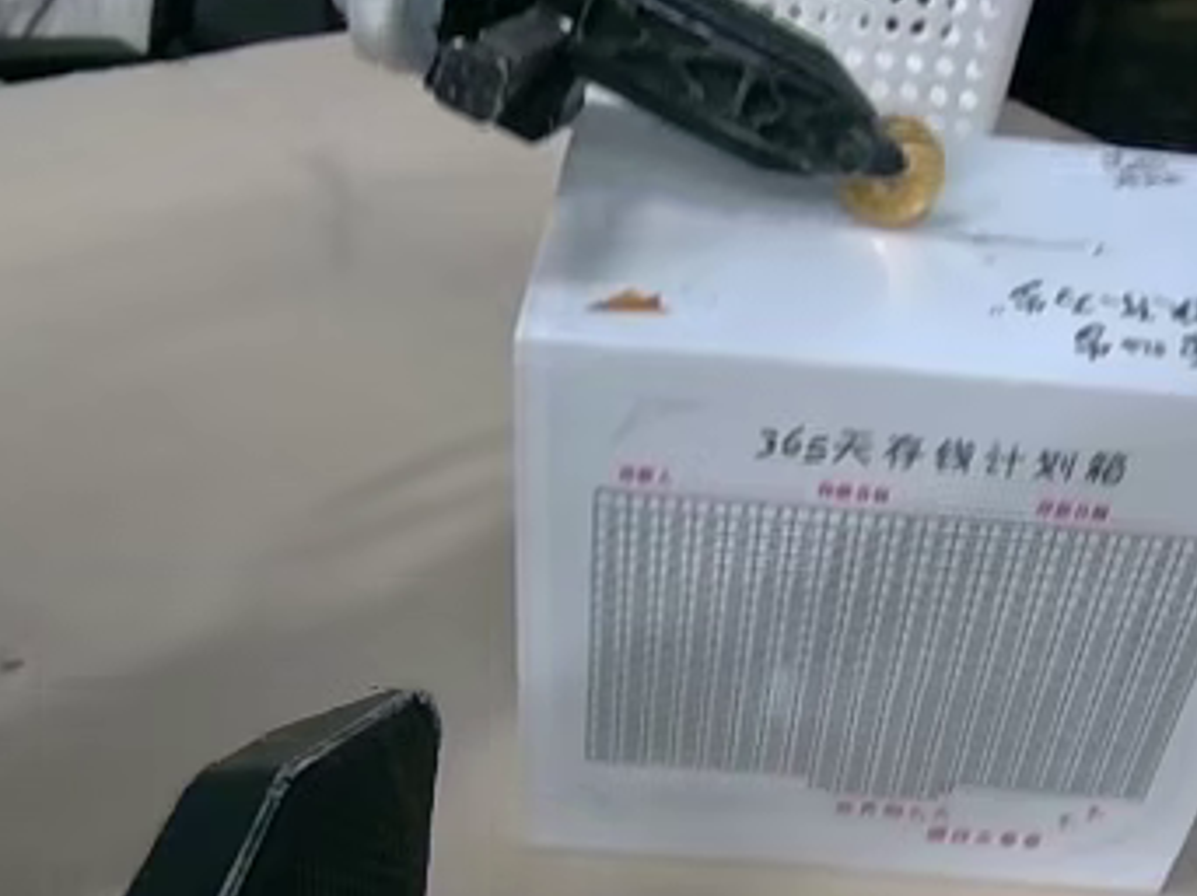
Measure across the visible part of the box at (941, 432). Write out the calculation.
Actual span ~ 18.0 cm
Endpoints: (907, 869), (964, 143)
Span in pixels = sqrt((964 - 907)**2 + (869 - 143)**2) = 728 px
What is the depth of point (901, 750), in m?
0.319
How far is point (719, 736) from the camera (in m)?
0.320
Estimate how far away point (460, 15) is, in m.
0.277
